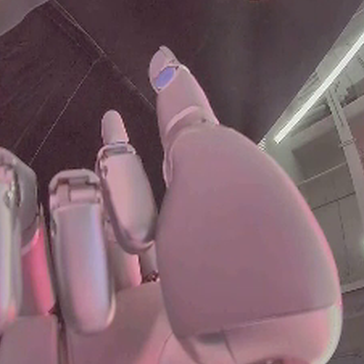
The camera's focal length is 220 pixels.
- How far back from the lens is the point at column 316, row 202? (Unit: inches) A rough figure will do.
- ~98 in.
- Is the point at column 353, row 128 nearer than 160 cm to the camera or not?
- No.
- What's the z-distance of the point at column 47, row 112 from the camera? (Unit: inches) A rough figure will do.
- ~28 in.
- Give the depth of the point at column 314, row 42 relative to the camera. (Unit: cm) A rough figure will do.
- ~108 cm.
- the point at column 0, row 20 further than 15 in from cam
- No.
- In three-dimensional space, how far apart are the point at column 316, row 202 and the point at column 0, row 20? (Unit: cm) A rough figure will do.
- ~305 cm.
